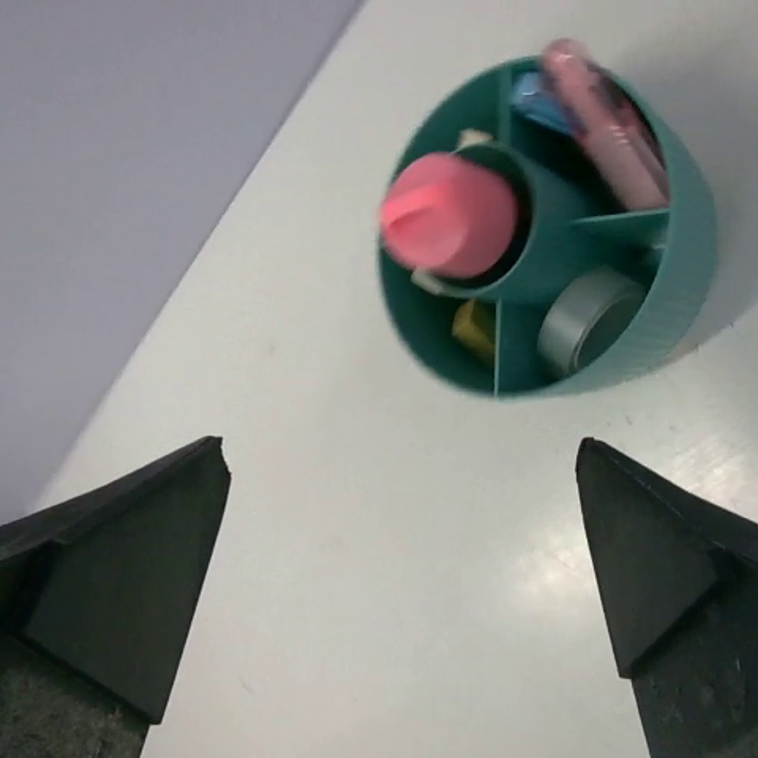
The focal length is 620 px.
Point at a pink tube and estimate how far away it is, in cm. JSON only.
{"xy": [447, 218], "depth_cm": 21.1}
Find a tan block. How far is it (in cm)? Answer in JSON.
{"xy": [474, 329], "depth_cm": 31.6}
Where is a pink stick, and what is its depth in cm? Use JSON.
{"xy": [600, 114], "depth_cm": 24.0}
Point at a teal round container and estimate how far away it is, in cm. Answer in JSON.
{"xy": [673, 281], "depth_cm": 23.8}
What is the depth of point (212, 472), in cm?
14.0
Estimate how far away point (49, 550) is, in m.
0.082
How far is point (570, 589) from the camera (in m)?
0.347
